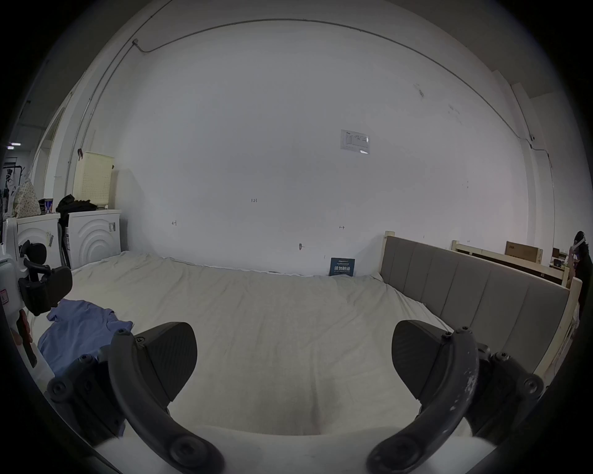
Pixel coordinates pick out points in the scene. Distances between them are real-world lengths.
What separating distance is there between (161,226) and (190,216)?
30.1 centimetres

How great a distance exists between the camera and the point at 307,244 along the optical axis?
46.24 inches

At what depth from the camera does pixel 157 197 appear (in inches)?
42.78

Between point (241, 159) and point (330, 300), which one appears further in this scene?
point (241, 159)

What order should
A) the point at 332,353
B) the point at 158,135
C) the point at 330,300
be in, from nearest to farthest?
the point at 332,353
the point at 330,300
the point at 158,135

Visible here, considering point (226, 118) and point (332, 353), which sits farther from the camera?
point (226, 118)

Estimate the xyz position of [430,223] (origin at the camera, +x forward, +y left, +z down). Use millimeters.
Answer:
(1189, -1119, -114)

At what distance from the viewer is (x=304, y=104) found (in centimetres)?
104.6

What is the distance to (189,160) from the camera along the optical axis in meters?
1.060

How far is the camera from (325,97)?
41.04 inches

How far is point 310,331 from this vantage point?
52.0cm

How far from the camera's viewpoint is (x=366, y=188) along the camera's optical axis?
3.744ft

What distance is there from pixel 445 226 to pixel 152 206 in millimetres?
2502

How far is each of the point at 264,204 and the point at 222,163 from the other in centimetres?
42.4

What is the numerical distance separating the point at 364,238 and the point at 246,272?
0.826 m

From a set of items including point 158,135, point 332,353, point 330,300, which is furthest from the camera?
point 158,135

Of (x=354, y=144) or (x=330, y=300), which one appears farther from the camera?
(x=354, y=144)

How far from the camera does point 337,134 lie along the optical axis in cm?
108.7

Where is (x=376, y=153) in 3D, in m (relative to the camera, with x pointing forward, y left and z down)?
(1.112, -0.584, -0.615)

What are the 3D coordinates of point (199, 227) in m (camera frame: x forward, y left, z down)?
(1.128, 0.690, -0.071)

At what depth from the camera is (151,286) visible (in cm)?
61.2

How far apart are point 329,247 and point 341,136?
0.796 meters

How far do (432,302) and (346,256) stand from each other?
685mm
